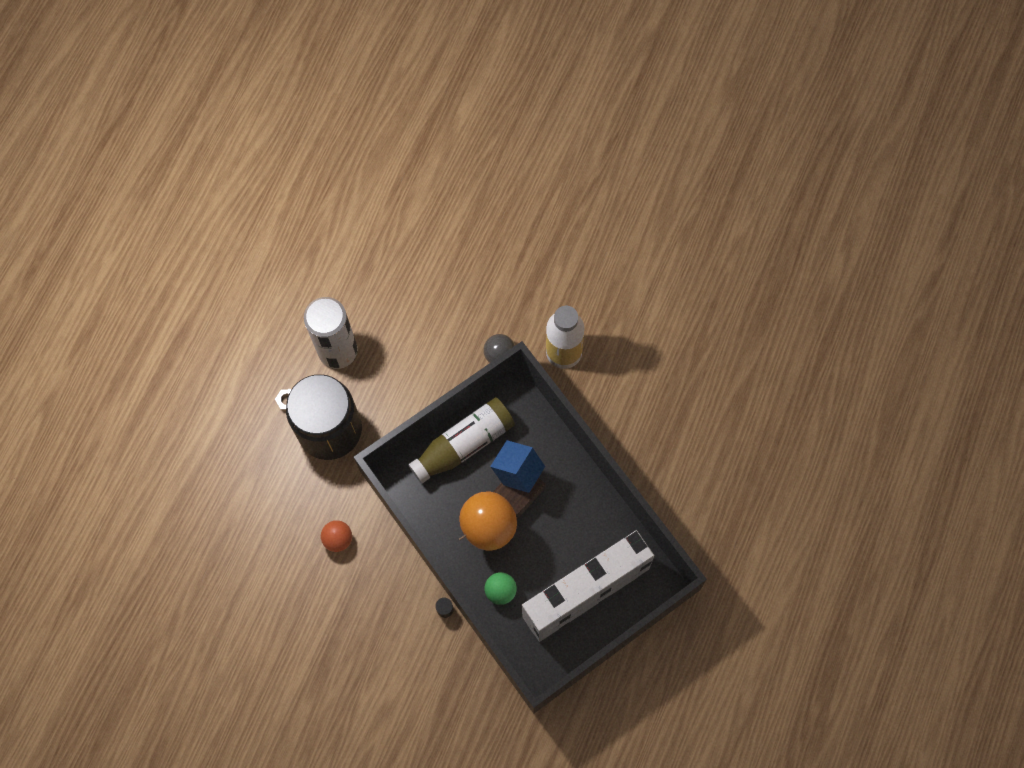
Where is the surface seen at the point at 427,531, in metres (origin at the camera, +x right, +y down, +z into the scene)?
(-0.108, 0.188, 1.898)

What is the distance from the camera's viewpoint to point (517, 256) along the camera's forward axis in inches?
79.40

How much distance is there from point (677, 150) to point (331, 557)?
732 mm

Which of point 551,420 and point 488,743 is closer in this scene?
point 488,743

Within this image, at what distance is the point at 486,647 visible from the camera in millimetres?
1845

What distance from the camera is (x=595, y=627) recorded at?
1857 mm

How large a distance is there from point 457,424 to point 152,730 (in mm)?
533

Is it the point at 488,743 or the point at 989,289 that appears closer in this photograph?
the point at 488,743

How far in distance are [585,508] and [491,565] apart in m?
0.141

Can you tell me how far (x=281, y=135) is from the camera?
2.078 meters

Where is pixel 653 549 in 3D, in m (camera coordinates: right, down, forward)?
(0.179, 0.210, 1.887)

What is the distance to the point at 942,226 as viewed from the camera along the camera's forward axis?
202.1 centimetres

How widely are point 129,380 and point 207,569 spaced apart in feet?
0.919

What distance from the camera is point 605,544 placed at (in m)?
1.890

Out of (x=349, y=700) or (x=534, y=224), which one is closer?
(x=349, y=700)

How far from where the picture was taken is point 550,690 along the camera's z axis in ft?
5.785

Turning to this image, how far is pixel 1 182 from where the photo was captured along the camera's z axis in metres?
2.062
